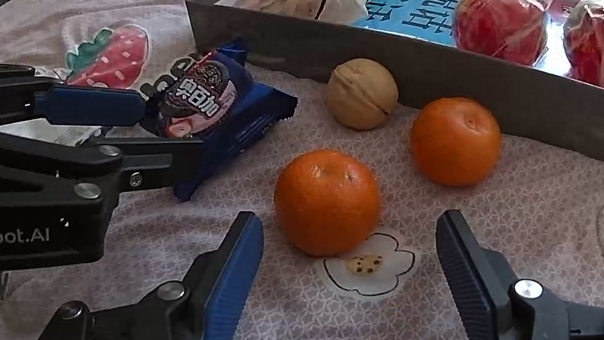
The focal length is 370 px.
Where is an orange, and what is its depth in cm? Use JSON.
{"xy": [327, 202], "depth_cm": 12.0}
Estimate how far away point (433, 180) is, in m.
0.14
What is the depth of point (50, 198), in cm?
6.0
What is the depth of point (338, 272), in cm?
12.3
